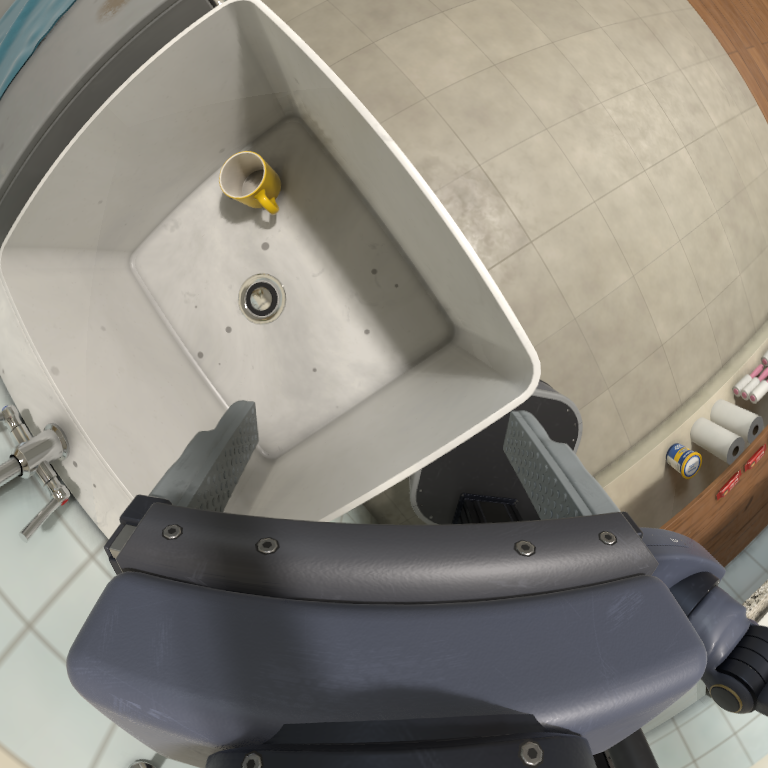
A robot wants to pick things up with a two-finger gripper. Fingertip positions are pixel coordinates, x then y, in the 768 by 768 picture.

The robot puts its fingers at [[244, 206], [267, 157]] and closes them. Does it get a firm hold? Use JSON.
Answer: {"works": true}

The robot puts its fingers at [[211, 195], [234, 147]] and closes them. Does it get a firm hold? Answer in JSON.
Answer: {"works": false, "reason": "slips"}

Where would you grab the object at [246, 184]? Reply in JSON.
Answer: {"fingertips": [[244, 207], [268, 157]]}

